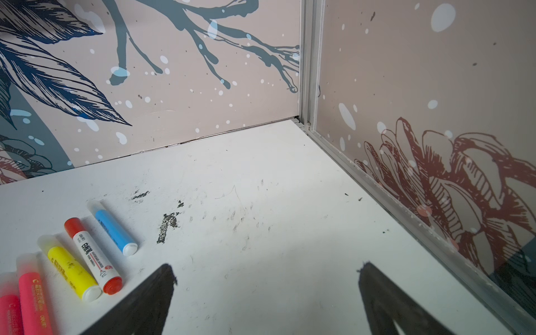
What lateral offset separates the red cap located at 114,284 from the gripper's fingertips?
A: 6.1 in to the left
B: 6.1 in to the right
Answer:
A
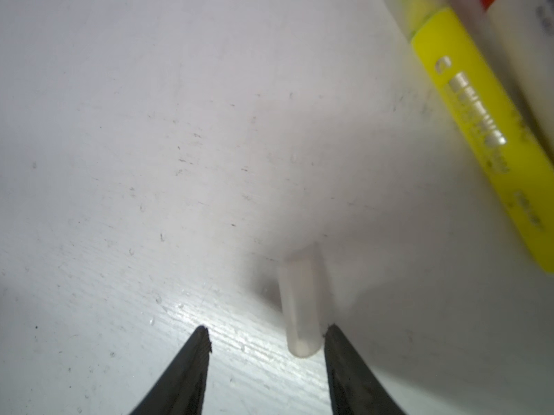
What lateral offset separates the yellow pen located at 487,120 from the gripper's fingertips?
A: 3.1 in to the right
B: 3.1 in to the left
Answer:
A
